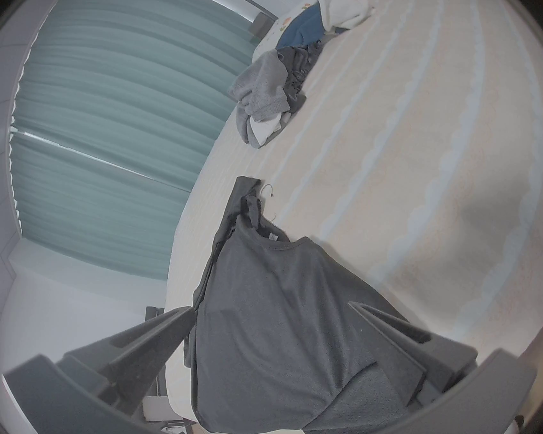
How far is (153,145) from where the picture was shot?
1.227 metres

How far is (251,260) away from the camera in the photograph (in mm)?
256

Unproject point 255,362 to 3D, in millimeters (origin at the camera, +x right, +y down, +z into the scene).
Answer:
(-21, 196, 177)

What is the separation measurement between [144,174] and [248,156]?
1.482 m

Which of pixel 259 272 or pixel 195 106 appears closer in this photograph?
pixel 259 272

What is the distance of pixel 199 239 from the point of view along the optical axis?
56.6 centimetres

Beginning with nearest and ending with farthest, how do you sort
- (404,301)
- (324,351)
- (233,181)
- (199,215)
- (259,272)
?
(404,301) → (324,351) → (259,272) → (233,181) → (199,215)

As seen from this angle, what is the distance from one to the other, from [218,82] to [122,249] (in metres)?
2.193

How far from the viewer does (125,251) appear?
1.673 m

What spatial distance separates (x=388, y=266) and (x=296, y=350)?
125 mm

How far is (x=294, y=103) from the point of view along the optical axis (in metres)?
0.299

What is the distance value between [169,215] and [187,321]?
1.924 m

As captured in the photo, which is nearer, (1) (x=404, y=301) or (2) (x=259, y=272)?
(1) (x=404, y=301)

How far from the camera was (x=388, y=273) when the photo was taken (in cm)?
11.3

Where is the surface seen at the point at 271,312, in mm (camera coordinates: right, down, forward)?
(1, 120, 189)

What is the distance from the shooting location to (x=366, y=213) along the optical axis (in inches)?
5.74

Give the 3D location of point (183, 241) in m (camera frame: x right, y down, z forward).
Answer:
(-0.515, 0.141, 0.884)

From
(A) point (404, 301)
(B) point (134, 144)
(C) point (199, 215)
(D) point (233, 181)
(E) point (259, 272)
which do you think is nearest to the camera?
(A) point (404, 301)

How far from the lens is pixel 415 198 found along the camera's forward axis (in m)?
0.112

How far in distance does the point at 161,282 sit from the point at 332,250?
281.0 centimetres

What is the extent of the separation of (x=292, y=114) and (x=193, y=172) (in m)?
1.454

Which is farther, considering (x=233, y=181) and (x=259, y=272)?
(x=233, y=181)

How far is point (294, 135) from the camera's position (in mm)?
290
